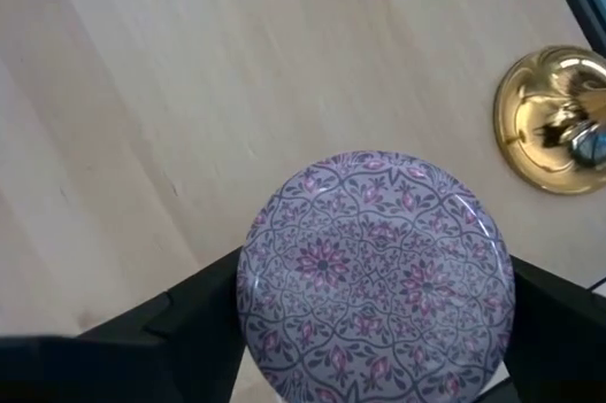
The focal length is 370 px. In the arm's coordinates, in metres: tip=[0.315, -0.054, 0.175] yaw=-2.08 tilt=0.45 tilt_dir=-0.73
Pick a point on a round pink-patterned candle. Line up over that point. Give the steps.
Round pink-patterned candle: pixel (375, 270)
Where the gripper would land: (372, 261)
Offset right in the image ≈ -0.006 m
Offset up in the image ≈ 0.001 m
Image right, in the arm's axes = (cos(yaw), sin(yaw)) = (cos(-2.08), sin(-2.08)) = (-0.487, -0.873)
Image up, in the arm's axes = (-sin(yaw), cos(yaw)) = (0.873, -0.487)
Move = offset right * image right + offset up * image up = -0.006 * (-0.487, -0.873) + 0.001 * (0.873, -0.487) = (0.004, 0.005) m
Goal = tip + move = (0.315, -0.054) + (0.004, 0.005) = (0.319, -0.049) m
Length of the move = sqrt(0.004^2 + 0.005^2) = 0.006 m
Lined up before moving (within 0.02 m)? 0.006 < 0.02, so yes
